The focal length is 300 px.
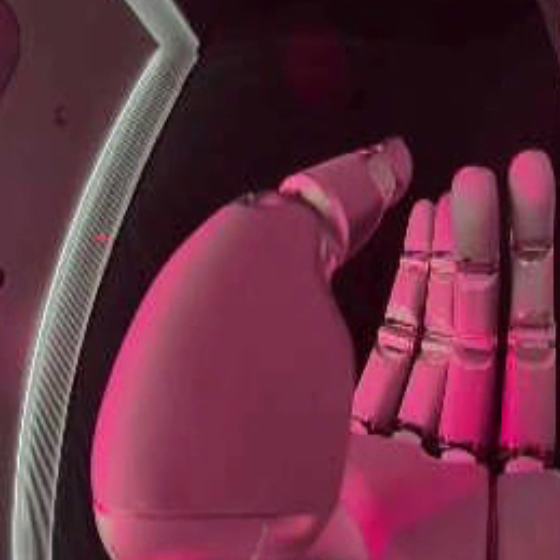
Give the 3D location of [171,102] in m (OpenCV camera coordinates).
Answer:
(-0.706, -0.870, 1.644)

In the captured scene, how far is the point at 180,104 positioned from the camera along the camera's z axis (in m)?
1.570

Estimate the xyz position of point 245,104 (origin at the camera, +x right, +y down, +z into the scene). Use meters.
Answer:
(-0.167, -0.608, 1.179)

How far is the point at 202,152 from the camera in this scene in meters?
1.267

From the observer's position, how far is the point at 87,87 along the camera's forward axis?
1284 millimetres

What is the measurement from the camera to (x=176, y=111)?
1581 mm

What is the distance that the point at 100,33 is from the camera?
4.066 ft

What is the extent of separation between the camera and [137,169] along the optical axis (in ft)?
5.188

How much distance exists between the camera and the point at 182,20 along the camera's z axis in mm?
1588

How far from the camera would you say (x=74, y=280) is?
1385 mm

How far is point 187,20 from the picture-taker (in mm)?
1610

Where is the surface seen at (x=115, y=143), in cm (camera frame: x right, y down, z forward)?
(-96.2, -59.9, 147.3)
